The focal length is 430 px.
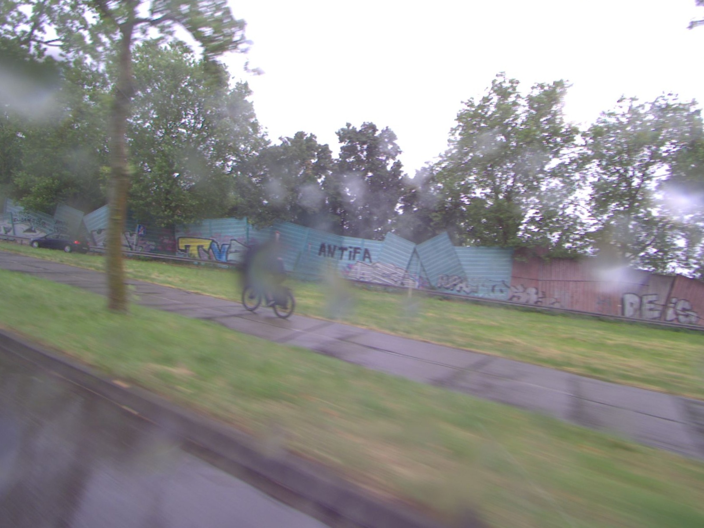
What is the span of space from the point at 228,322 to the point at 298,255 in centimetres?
2764

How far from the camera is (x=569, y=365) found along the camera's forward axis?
861 cm

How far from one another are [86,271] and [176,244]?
71.3 ft

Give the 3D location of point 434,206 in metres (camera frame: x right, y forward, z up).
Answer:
(7.05, 36.42, 4.66)

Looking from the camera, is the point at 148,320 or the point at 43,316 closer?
the point at 43,316

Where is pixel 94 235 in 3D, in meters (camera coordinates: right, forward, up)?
(-22.60, 40.02, 2.39)

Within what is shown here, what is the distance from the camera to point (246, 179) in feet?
152

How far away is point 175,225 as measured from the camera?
37505 mm

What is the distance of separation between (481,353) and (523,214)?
30697 mm

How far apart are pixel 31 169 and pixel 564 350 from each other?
1743 inches

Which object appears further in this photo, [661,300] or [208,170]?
[208,170]

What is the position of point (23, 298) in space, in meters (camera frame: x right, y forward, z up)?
(-5.71, 7.96, -0.58)

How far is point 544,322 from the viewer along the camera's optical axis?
70.5 ft

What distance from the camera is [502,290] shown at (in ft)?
115

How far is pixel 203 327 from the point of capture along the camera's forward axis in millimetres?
8193

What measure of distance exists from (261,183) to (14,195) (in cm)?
2650

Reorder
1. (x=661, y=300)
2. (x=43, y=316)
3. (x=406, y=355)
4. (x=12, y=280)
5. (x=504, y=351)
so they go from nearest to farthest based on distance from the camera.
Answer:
1. (x=43, y=316)
2. (x=406, y=355)
3. (x=504, y=351)
4. (x=12, y=280)
5. (x=661, y=300)

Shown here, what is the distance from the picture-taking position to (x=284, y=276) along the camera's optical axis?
11154mm

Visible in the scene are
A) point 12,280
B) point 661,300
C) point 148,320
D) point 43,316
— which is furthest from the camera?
point 661,300

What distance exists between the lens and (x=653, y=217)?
30.6 meters

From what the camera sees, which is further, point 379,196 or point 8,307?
point 379,196

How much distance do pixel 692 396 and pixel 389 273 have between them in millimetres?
29318

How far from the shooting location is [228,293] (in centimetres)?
1592
